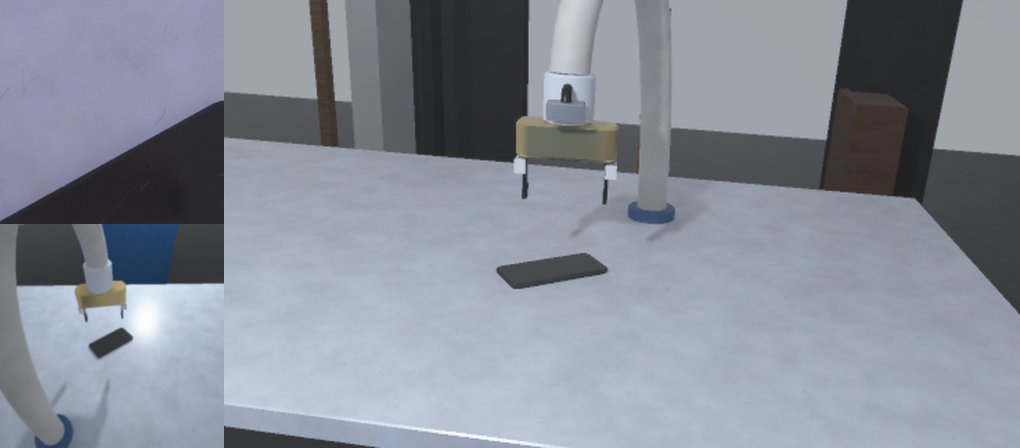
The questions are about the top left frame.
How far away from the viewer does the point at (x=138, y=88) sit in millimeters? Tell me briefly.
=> Maybe 240 mm.
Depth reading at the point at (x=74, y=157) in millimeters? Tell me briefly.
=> Estimated at 238 mm.
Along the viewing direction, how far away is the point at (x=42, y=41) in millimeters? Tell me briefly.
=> Looks like 239 mm.
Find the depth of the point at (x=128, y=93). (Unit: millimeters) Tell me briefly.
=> The depth is 240 mm.
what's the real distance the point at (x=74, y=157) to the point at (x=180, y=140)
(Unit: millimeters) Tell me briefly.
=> Approximately 51 mm.
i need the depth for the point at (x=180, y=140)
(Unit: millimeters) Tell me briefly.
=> Looks like 232 mm.
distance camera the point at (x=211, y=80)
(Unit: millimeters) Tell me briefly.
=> It's 241 mm away.
